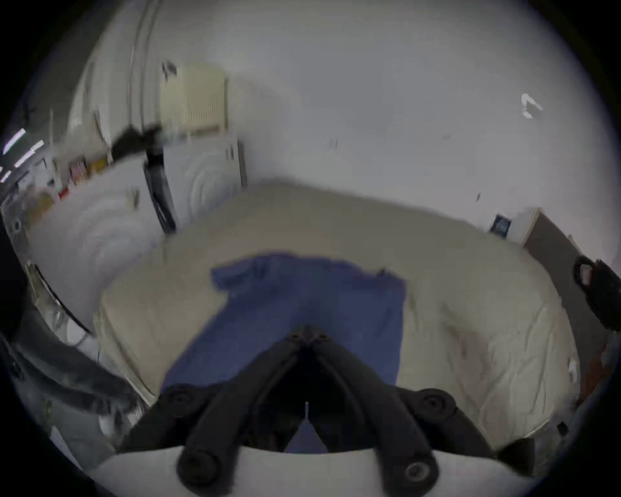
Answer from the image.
Operator: Which is nearer to us in this shot, the spot at pixel 316,315 or the spot at pixel 174,156?
(A) the spot at pixel 316,315
(B) the spot at pixel 174,156
Robot: (A) the spot at pixel 316,315
Operator: Depth to the spot at pixel 268,258, please.
(A) 28.9 cm
(B) 49.8 cm
Robot: (B) 49.8 cm
Operator: distance camera the spot at pixel 401,112
(A) 139.0 cm
(B) 20.2 cm
(C) 73.0 cm
(D) 38.4 cm
Robot: (C) 73.0 cm
Operator: The spot at pixel 311,223 — depth?
(A) 68.4 cm
(B) 34.6 cm
Robot: (A) 68.4 cm
Operator: Depth reading at the spot at pixel 347,182?
(A) 32.3 cm
(B) 58.7 cm
(C) 106.8 cm
(D) 17.7 cm
Robot: (C) 106.8 cm
